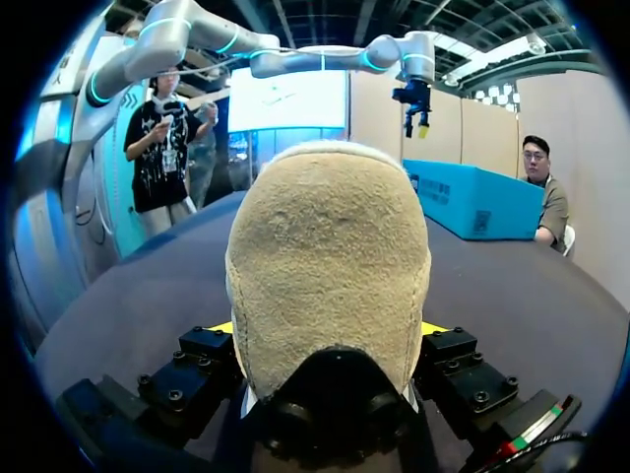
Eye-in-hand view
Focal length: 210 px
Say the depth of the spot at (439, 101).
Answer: 68.7 in
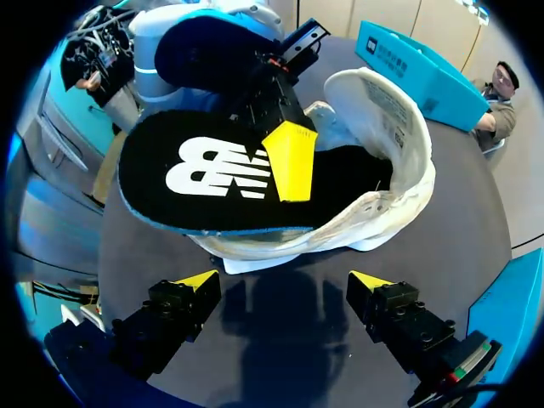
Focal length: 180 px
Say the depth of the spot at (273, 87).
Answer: 3.5 in
